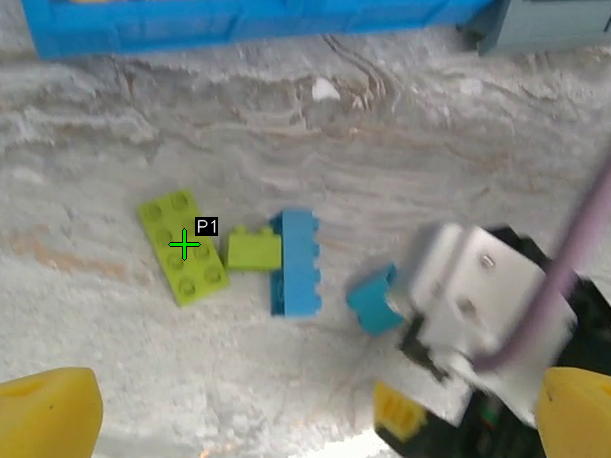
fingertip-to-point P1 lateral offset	left 3.0 inches
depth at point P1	11.0 inches
